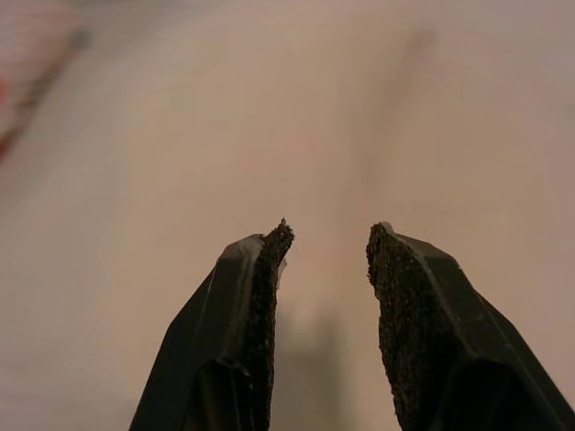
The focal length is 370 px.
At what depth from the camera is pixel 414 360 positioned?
0.236 ft

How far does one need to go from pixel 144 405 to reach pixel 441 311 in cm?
5.1

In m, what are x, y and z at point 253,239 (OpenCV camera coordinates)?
(-0.008, 0.006, 0.087)

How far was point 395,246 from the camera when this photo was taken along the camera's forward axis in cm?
8.5

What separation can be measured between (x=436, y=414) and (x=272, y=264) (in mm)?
41

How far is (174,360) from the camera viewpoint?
2.43 inches

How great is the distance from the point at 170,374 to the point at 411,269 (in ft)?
0.161

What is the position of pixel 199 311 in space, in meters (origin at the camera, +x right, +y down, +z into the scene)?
(-0.016, 0.017, 0.067)

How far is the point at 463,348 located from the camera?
0.059 meters

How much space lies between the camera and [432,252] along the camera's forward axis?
75mm

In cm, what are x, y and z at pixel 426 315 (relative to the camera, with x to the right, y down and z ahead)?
(2.6, 1.8, 6.9)

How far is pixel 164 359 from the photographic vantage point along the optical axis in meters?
0.062

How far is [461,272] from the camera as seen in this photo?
0.071 metres

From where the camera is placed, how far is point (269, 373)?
2.88 inches

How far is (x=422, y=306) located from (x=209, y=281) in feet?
0.134

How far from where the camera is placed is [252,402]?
0.065 meters
